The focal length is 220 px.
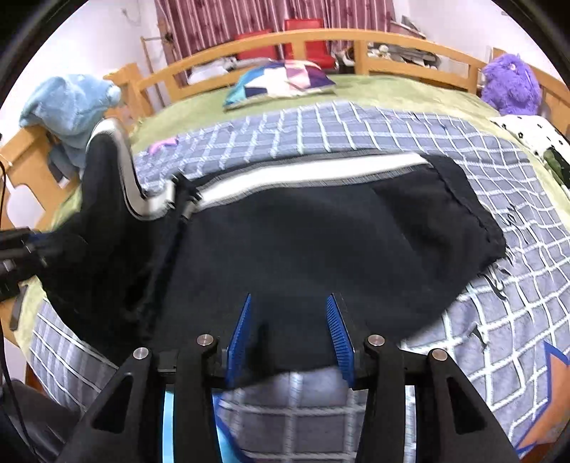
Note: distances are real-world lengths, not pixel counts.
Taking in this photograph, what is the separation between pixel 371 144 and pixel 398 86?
2.040 feet

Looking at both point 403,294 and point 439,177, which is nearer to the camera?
point 403,294

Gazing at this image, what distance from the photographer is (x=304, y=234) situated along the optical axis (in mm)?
192

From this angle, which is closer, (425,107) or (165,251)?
(165,251)

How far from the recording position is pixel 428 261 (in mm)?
155

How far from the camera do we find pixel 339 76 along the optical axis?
72.0 centimetres

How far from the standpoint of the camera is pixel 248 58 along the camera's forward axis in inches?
55.81

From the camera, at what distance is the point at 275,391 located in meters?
0.13

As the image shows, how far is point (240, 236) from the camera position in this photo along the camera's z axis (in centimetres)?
20.7

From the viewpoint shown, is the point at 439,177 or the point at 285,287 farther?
the point at 439,177

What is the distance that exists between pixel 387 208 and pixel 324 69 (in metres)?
1.72

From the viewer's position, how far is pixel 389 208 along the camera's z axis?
0.629 feet

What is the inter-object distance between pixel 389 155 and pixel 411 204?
8.9cm

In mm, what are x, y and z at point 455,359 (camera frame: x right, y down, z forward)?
(130, 92, 117)

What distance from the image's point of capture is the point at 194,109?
709 mm

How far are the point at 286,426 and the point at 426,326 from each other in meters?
0.12

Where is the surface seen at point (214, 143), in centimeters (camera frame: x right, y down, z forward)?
(-14.7, -19.7, 38.8)

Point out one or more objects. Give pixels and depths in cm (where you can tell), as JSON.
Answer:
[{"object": "grey checked blanket", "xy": [356, 132], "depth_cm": 34.8}, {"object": "purple plush toy", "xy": [509, 86]}, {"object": "blue towel", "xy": [68, 107]}, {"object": "wooden bed rail", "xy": [321, 35]}, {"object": "patchwork pillow", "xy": [281, 84], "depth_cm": 55.8}, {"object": "green bedspread", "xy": [392, 96], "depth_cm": 53.9}]
